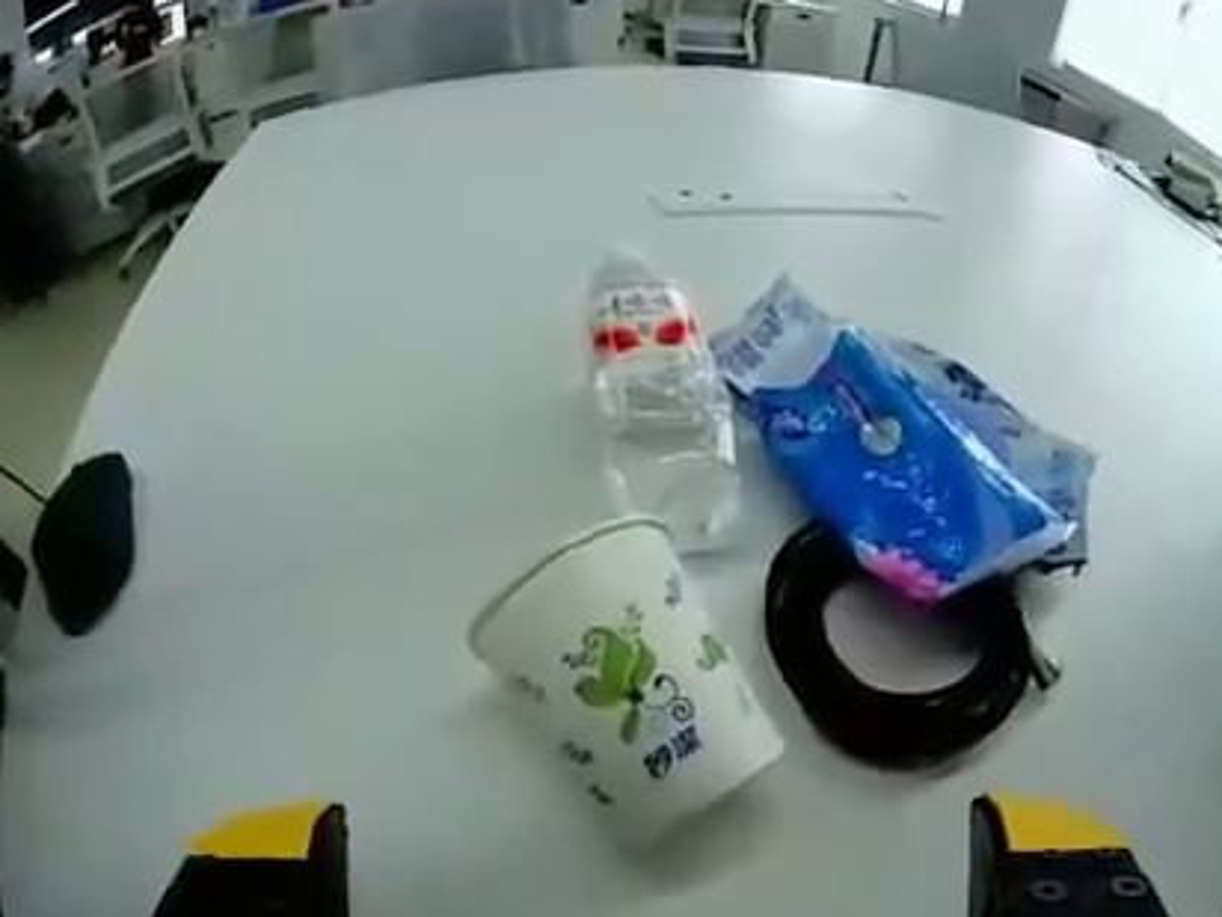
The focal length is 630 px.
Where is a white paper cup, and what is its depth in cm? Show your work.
Location: (603, 642)
Edges: (546, 559), (722, 794)
Span in the image = √((722 − 546)² + (794 − 559)²) = 294 px
Actual span ≈ 7.8 cm
Depth = focal length × actual span / span in the image = 630 × 7.8 / 294 = 16.7 cm
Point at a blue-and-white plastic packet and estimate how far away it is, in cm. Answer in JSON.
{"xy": [888, 467], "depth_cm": 24.6}
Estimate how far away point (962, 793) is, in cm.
20.1
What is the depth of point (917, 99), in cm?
91.8
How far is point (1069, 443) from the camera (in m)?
0.298
